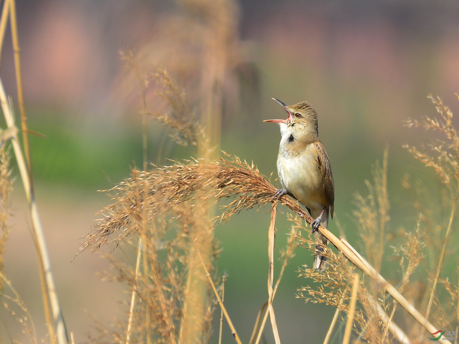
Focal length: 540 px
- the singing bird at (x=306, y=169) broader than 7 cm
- nope
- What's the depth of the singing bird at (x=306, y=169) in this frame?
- 52.2 cm
